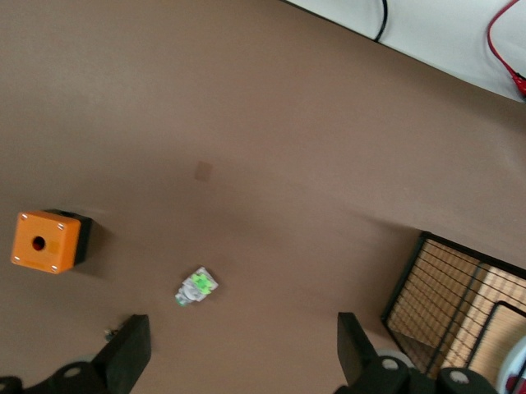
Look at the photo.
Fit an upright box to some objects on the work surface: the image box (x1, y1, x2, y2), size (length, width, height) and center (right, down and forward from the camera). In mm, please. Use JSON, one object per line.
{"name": "orange box", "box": [12, 210, 91, 273], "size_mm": [83, 79, 65], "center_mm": [-320, 63, 492]}

